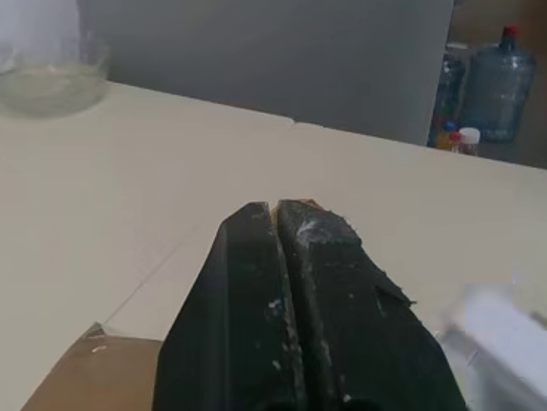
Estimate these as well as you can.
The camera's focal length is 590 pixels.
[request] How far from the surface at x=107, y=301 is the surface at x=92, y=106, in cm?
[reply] ~42.5cm
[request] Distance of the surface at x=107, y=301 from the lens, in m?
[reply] ~0.454m
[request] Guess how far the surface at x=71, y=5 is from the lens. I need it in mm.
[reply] ~965mm
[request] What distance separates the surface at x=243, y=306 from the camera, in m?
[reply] ~0.069m
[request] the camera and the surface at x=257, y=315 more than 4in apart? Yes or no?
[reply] No
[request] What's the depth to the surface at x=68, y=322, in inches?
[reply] ~17.0in
